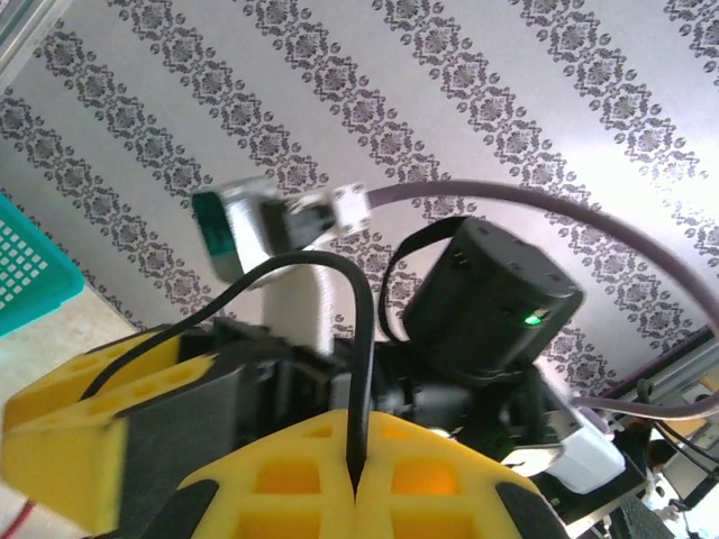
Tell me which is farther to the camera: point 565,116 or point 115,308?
point 115,308

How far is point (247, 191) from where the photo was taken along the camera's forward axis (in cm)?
16.7

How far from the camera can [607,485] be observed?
15.50 inches

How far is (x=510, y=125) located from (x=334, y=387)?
1.886 ft

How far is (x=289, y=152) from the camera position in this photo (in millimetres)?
654

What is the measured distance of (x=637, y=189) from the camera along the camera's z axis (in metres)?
0.626

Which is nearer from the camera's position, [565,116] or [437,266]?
[437,266]

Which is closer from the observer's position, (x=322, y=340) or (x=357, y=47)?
(x=322, y=340)

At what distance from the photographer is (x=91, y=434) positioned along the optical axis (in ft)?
0.390

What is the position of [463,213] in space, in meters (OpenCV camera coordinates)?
(0.165, -0.088, 0.657)

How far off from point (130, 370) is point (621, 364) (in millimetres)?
749

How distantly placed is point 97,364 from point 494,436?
0.628 ft

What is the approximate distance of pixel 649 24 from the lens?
56.9cm

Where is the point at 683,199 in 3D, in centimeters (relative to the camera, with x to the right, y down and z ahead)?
(47.4, -10.6, 62.4)

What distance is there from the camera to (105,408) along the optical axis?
0.130 m

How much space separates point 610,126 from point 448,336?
0.565 meters

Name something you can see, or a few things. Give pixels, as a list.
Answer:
- thin black cable (362, 336)

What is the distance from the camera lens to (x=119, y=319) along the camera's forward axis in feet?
2.187
